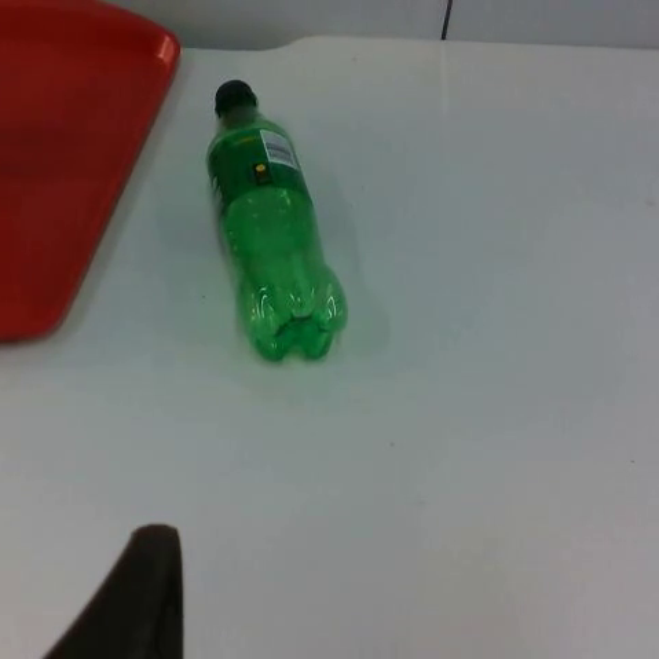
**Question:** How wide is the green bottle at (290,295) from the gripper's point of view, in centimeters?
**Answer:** Probably around 5.7 centimeters.

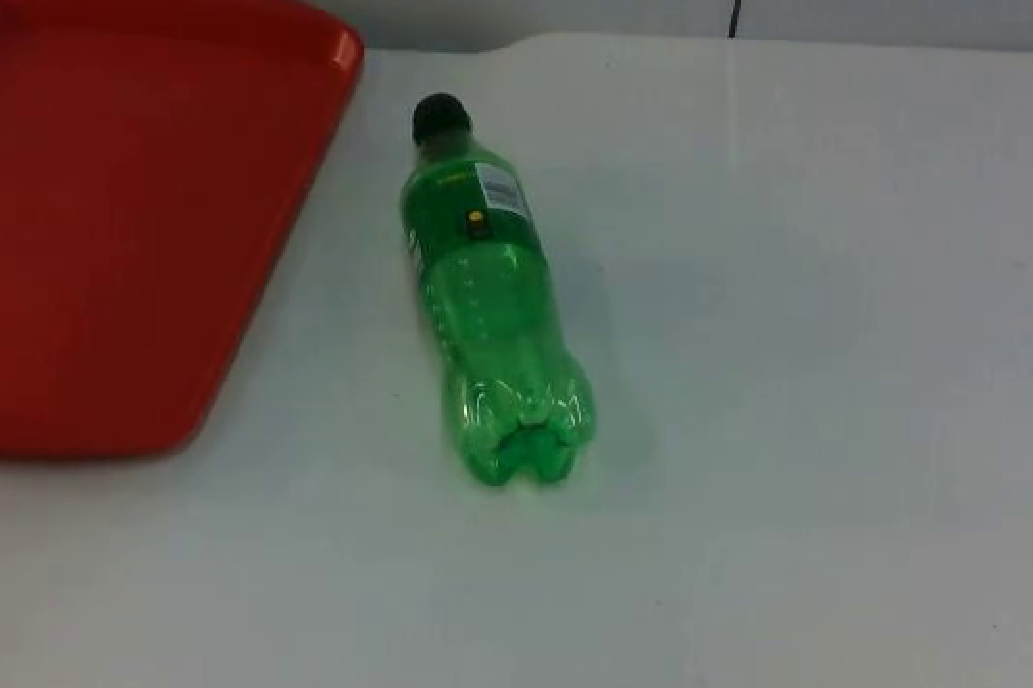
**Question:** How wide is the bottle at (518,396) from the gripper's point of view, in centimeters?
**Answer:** Probably around 5.6 centimeters.

